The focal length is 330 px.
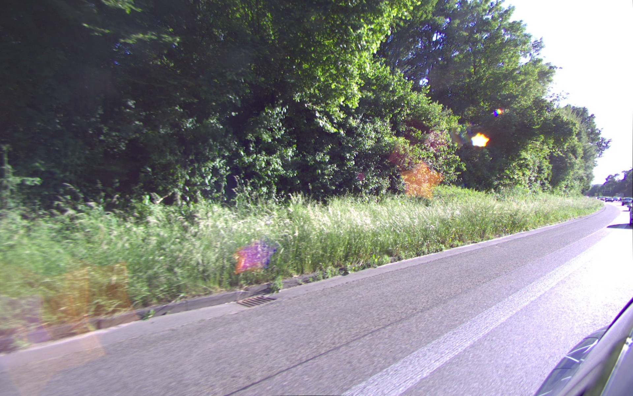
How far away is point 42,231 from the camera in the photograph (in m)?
5.31

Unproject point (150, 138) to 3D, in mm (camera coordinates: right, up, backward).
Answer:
(-3893, 1286, -7883)

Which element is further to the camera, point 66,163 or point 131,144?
point 131,144

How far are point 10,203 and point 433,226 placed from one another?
10.0 meters

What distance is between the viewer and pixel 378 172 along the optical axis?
1235 centimetres

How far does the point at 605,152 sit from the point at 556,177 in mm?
53098

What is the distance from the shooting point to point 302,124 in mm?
11527

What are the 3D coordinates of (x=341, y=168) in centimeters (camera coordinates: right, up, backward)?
(102, 87, -1161)

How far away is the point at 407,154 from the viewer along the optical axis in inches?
552

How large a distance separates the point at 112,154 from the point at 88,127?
1425mm

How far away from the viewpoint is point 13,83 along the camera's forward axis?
240 inches

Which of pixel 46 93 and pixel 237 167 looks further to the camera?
pixel 237 167

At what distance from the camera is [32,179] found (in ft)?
20.1

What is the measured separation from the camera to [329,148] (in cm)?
1196

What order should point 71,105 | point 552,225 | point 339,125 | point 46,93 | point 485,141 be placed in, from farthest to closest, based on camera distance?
point 485,141 → point 552,225 → point 339,125 → point 71,105 → point 46,93

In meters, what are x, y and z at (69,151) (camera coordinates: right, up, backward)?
(-4.98, 0.84, -6.72)

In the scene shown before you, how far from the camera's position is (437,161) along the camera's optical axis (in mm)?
16815

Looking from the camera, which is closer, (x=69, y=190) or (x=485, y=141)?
(x=69, y=190)

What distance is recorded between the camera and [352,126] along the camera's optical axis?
41.2 ft

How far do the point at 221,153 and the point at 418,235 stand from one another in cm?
570

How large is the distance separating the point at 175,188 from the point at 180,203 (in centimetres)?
65

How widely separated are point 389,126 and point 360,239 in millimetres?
8603

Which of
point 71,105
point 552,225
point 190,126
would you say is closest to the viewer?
point 71,105
